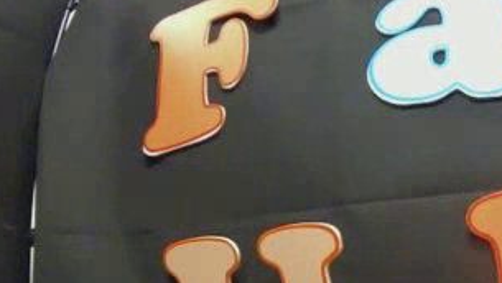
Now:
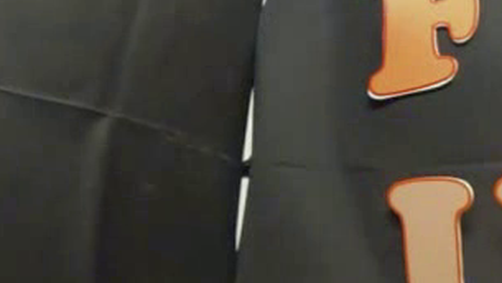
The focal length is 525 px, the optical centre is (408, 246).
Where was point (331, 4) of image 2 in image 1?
[116, 54]
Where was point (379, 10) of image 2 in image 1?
[156, 59]
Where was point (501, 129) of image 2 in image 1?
[271, 177]
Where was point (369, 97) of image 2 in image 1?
[144, 154]
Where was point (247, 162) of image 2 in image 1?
[33, 231]
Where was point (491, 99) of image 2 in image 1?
[261, 146]
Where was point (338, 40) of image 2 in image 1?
[121, 93]
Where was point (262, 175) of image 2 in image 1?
[47, 244]
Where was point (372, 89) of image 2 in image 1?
[147, 145]
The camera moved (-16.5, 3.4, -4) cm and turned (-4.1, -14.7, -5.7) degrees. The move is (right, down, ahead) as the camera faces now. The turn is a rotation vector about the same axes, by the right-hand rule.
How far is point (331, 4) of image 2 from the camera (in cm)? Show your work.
Same point in image 1: (116, 54)
Lens distortion: too large to triangulate
Depth by eye ≈ 112.4 cm
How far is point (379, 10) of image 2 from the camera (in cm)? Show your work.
Same point in image 1: (156, 59)
Lens distortion: too large to triangulate
Depth by eye ≈ 107.2 cm
